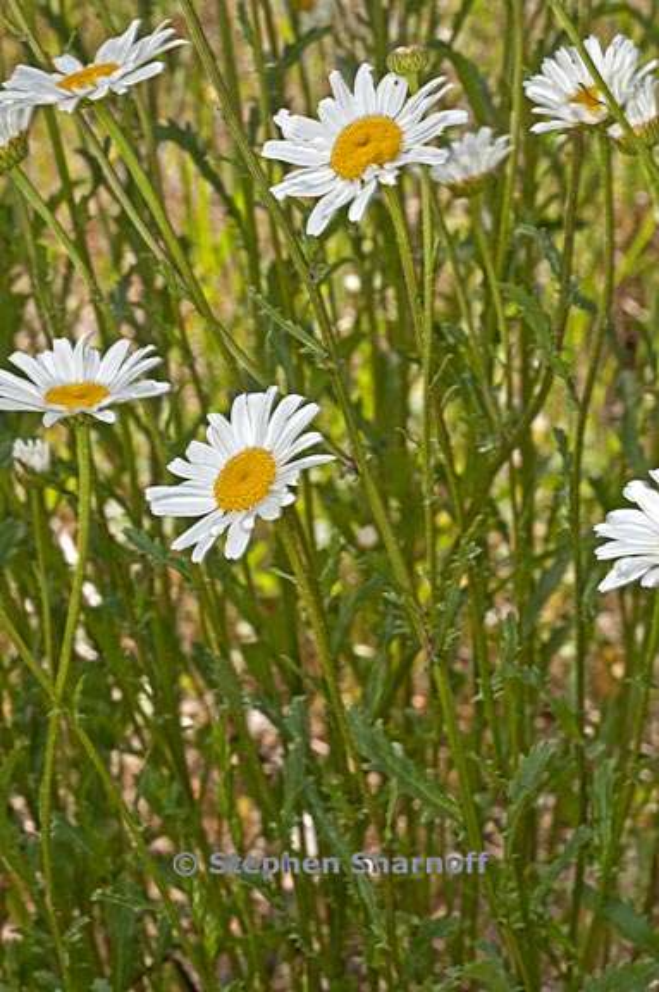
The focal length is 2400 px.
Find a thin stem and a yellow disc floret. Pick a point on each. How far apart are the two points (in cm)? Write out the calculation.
Thin stem: pixel (577, 500), depth: about 60.5 cm
Yellow disc floret: pixel (365, 145), depth: about 53.9 cm
Difference in the image plane: about 9.7 cm
Depth difference = 60.5 - 53.9 = 6.6 cm
Total distance = sqrt(difference in the image plane^2 + depth difference^2) = sqrt(9.7^2 + 6.6^2) = 11.7 cm
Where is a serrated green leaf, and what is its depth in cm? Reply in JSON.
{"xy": [400, 767], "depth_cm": 57.5}
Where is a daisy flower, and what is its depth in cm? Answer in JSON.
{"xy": [358, 142], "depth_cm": 54.0}
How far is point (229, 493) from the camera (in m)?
0.530
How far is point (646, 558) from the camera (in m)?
0.496
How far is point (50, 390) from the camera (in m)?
0.555
